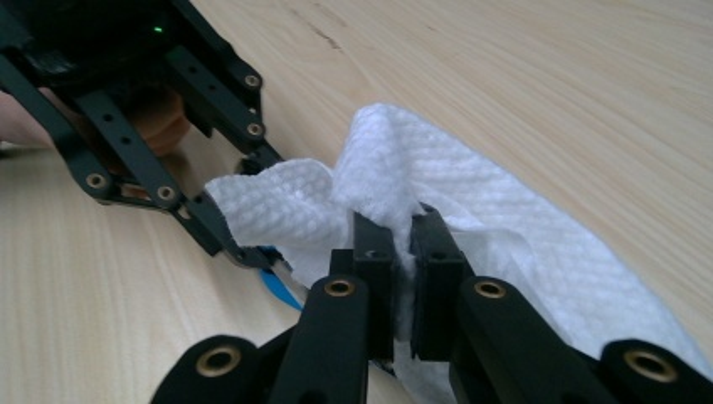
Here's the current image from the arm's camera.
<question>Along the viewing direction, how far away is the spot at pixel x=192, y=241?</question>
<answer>Approx. 20.2 centimeters</answer>
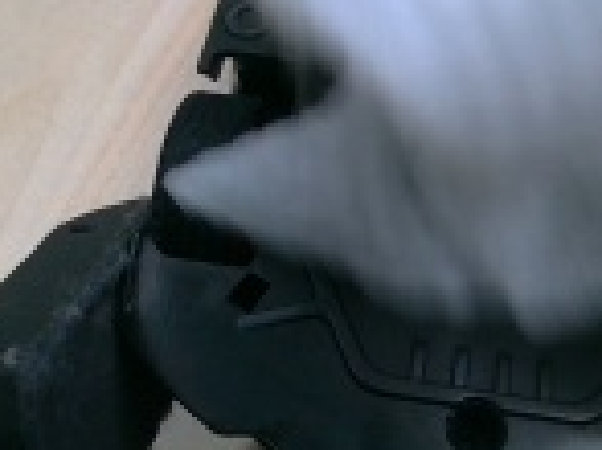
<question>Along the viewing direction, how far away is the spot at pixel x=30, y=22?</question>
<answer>Approx. 16.0 centimeters</answer>
